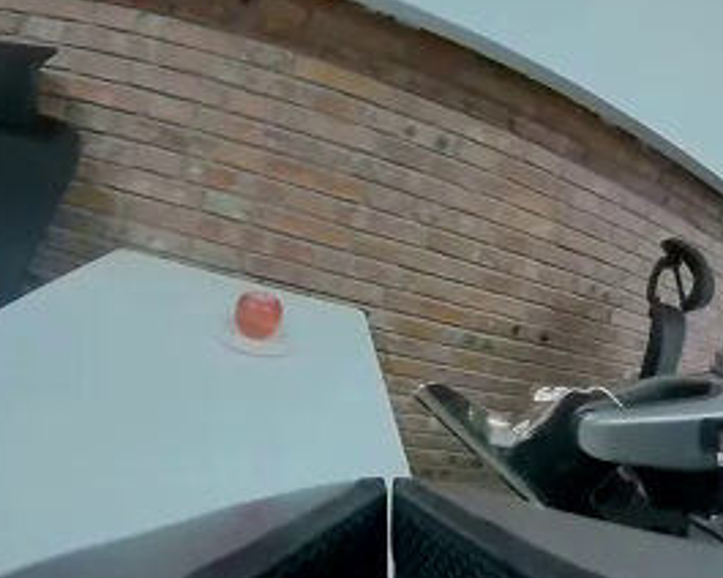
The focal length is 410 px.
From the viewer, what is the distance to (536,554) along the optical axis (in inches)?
2.69

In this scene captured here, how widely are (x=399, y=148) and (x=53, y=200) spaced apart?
760mm

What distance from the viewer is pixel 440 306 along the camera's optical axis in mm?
1089

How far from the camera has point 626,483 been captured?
21.7cm

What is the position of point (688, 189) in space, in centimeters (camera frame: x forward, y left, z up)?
(110.4, -107.2, 32.1)

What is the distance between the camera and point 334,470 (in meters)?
0.456

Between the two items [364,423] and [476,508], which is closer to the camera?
[476,508]

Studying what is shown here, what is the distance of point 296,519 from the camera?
83 millimetres

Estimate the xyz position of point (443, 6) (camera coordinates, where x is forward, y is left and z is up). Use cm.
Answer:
(73.8, -16.6, 58.7)

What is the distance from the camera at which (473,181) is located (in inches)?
39.30

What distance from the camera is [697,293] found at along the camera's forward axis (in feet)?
2.425

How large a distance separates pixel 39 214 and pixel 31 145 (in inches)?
5.96

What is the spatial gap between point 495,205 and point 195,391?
84.1cm

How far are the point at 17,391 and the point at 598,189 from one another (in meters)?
1.324

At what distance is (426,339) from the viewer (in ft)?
3.651

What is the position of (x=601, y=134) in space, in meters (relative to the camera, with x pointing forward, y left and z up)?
(1.006, -0.673, 0.432)

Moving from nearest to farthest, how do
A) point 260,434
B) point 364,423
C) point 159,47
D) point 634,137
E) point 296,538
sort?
point 296,538, point 260,434, point 364,423, point 159,47, point 634,137

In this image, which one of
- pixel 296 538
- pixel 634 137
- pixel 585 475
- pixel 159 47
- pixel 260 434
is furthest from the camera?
pixel 634 137

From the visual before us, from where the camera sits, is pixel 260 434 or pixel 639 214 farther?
pixel 639 214

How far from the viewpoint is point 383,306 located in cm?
106.4

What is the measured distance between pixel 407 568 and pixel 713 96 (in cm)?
141.8

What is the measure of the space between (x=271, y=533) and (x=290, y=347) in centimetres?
64.7
